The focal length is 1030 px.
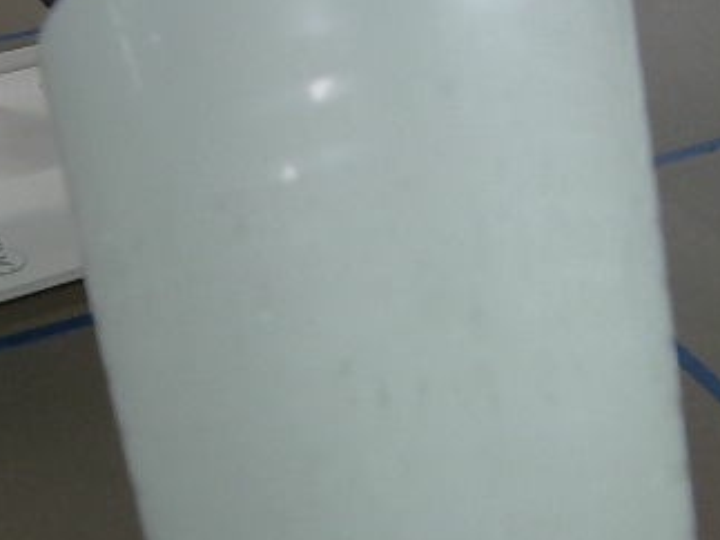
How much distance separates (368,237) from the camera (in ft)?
0.413

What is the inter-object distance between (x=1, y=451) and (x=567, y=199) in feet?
1.273

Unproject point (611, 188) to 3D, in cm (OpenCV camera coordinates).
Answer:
(3.3, -1.1, 14.1)

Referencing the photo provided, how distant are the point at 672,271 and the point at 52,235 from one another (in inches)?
13.67

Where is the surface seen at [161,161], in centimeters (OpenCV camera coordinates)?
(-2.6, -1.4, 13.1)

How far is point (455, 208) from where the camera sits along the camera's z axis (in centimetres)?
12.8

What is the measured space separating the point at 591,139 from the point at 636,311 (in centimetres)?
2.4

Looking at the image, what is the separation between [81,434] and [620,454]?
0.374m

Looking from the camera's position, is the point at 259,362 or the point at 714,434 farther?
the point at 714,434

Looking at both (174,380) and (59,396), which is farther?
(59,396)

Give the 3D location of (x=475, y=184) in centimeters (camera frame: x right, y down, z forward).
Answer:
(1.4, -1.1, 12.9)

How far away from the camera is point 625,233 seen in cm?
14.3

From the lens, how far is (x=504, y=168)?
0.427 feet

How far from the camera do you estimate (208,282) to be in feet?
0.425

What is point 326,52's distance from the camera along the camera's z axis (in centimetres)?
12.5

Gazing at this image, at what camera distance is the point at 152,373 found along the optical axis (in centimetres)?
13.7

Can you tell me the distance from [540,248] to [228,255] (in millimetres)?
39

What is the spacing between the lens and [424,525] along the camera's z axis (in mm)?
126

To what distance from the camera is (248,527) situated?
131 mm

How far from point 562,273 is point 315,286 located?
32 mm
